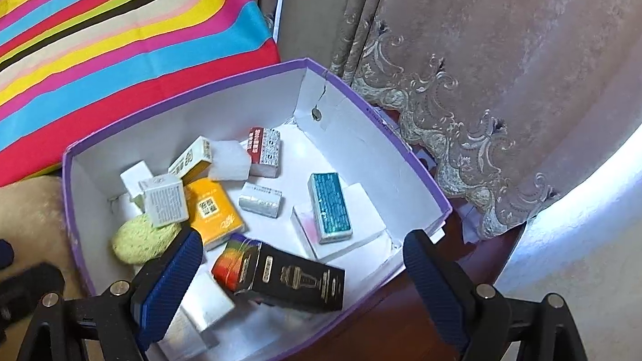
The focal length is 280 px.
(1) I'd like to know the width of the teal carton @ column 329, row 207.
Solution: Roughly 1.3 inches
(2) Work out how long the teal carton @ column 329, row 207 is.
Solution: Roughly 2.8 inches
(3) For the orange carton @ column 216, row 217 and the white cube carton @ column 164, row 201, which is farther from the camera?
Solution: The orange carton
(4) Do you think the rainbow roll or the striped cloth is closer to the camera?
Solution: The rainbow roll
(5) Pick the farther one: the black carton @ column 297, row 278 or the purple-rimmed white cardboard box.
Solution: The purple-rimmed white cardboard box
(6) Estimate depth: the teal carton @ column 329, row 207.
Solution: Roughly 10.8 inches
